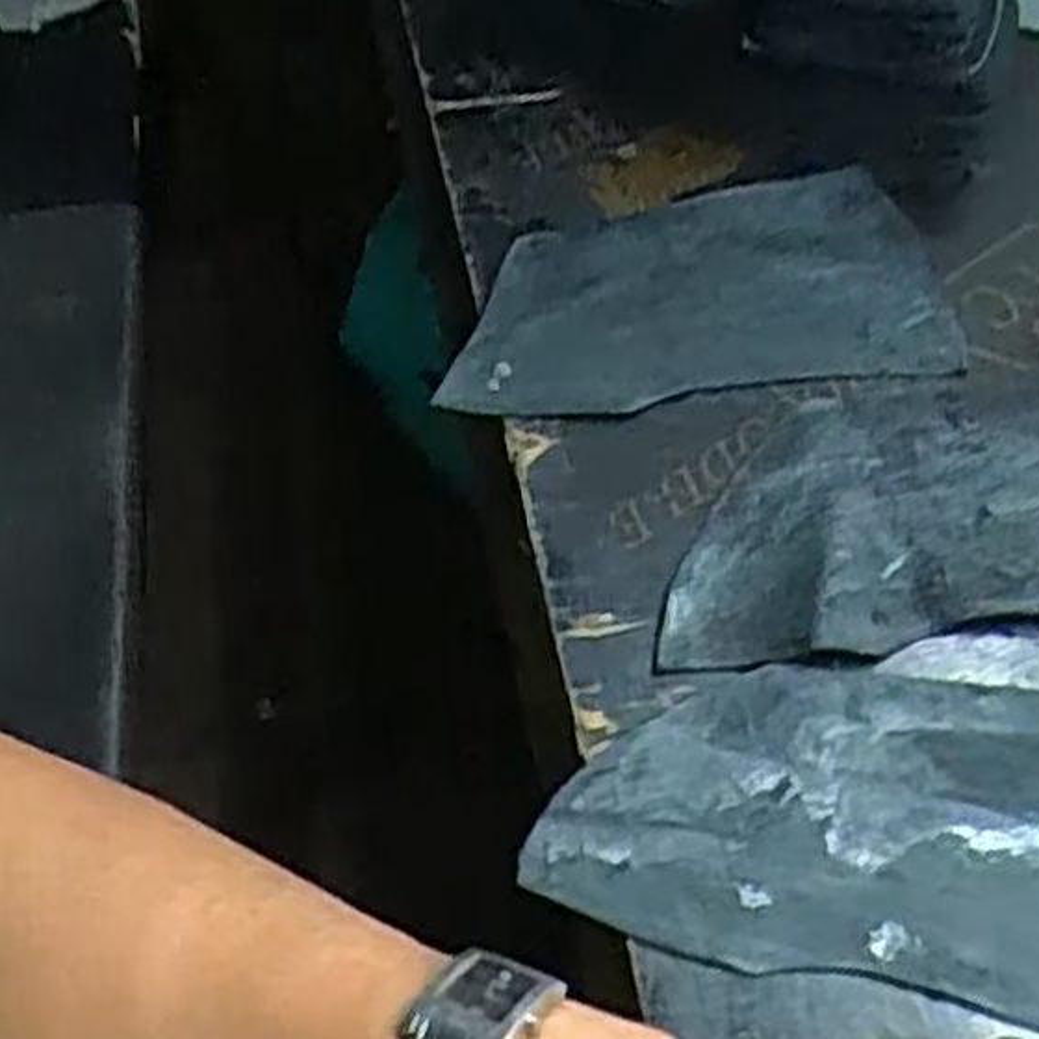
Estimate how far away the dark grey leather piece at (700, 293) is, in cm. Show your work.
Opposite edges: (433, 401), (963, 333)
Real size ≈ 17.7 cm
Apparent size = √((963 - 433)² + (401 - 333)²) = 534 px
Focal length ≈ 1350 px
Depth = focal length × real size / apparent size = 1350 × 17.7 / 534 = 44.7 cm
